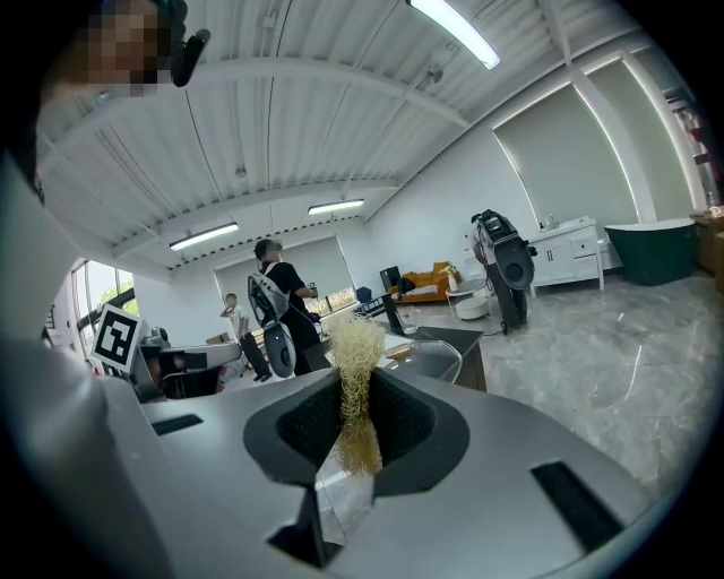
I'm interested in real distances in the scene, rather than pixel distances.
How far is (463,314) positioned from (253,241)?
15.545 feet

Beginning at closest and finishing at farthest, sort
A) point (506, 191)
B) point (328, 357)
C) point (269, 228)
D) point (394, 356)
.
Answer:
point (394, 356) → point (328, 357) → point (506, 191) → point (269, 228)

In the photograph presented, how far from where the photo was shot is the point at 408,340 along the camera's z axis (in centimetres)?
64.1

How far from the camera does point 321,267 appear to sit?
4723 millimetres

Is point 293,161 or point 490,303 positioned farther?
point 490,303

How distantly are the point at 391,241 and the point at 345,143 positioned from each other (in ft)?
9.412

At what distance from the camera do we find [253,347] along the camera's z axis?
2.563 meters

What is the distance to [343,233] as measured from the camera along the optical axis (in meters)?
4.904

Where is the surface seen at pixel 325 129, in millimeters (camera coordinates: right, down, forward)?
(-431, -1902, 1611)

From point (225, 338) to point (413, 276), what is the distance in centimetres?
475.3

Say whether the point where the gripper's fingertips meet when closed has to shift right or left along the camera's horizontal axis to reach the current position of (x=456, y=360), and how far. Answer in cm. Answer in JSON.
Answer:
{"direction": "right", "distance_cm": 25.1}

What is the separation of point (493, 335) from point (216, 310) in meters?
5.306

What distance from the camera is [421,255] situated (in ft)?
12.562

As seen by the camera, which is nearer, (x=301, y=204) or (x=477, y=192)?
(x=477, y=192)

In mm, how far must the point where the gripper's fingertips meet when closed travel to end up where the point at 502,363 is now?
1643

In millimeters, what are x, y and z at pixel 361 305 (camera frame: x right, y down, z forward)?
(12, 511, 4557)

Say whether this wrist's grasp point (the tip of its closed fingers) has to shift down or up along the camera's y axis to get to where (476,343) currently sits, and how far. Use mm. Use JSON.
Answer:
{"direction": "down", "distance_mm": 122}

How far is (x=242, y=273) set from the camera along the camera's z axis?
385.6 centimetres

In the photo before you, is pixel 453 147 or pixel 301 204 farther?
pixel 301 204

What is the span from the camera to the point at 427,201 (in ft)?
10.531

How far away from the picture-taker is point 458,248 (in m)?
2.990

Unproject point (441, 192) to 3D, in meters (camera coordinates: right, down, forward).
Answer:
(1.552, -1.810, 2.872)

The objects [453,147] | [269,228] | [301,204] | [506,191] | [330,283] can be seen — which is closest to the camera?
[506,191]

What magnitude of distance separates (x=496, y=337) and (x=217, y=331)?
5300 mm

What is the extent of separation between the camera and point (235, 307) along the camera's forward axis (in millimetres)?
2571

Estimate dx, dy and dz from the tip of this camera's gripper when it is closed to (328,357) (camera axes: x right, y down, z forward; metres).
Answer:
(-0.144, 0.279, 0.652)

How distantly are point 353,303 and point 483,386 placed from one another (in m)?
4.636
